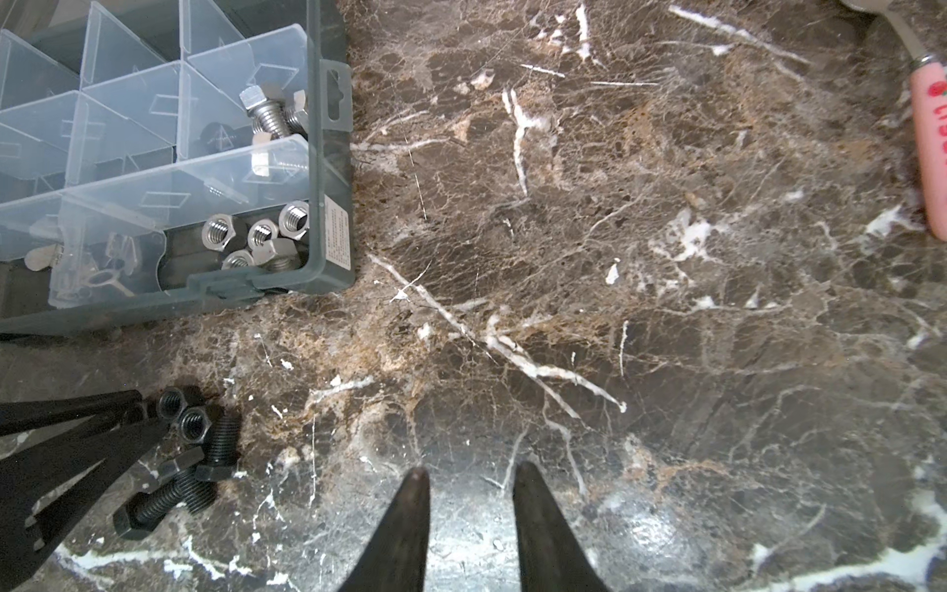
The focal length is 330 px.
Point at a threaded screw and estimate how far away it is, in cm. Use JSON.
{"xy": [199, 492], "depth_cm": 19.4}
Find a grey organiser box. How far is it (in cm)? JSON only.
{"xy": [129, 153], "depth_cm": 22.3}
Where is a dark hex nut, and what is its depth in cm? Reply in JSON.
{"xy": [179, 397], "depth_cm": 21.2}
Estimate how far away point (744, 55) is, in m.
0.197
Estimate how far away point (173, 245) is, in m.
0.240
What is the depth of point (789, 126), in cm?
18.6
